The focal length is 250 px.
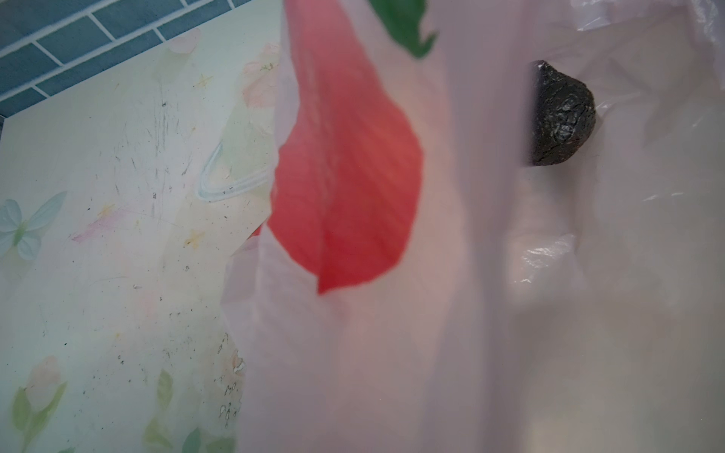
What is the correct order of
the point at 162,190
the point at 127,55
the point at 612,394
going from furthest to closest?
the point at 127,55, the point at 162,190, the point at 612,394

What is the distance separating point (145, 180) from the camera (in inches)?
11.82

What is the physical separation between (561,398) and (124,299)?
0.388 m

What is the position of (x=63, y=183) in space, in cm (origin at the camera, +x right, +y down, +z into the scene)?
(-36.8, -7.1, 32.0)

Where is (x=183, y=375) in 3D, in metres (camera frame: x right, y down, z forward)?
(-0.151, 0.109, 0.225)

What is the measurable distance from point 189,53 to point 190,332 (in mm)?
360

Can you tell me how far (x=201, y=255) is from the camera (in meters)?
0.258

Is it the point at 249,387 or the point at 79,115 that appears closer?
the point at 249,387

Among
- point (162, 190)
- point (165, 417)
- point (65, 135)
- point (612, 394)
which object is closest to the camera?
point (612, 394)

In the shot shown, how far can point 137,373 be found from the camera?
0.760ft

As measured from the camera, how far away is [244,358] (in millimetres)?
218

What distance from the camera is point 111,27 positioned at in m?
0.366

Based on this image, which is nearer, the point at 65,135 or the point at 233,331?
the point at 233,331

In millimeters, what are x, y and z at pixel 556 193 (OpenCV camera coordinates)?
(167, -39, 210)

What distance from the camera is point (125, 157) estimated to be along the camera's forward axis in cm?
31.8

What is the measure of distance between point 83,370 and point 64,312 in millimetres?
68

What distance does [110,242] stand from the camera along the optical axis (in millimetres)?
281

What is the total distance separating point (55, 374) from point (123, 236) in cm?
13.5

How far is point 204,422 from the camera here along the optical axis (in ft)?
0.691

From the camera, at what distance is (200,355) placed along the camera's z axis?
0.748 ft

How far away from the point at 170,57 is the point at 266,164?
249 mm

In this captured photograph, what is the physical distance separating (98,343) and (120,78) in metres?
0.345
